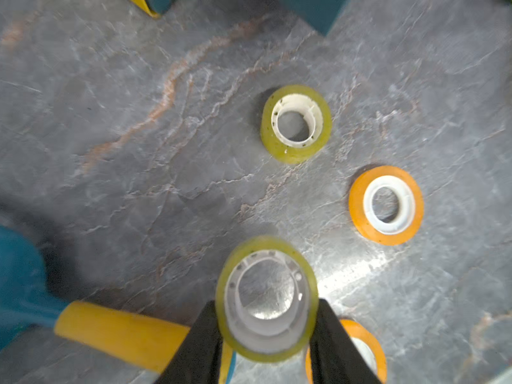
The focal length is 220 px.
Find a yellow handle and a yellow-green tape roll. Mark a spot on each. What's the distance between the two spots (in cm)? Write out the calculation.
Yellow handle: at (142, 339), depth ≈ 12.4 cm
Yellow-green tape roll: at (300, 99), depth ≈ 14.9 cm
Difference across the image ≈ 16.9 cm
Depth difference = 14.9 - 12.4 = 2.5 cm
Distance = sqrt(difference across the image^2 + depth difference^2) = sqrt(16.9^2 + 2.5^2) = 17.1 cm
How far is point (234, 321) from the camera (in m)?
0.084
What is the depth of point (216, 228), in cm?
15.1
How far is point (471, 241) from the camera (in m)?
0.168
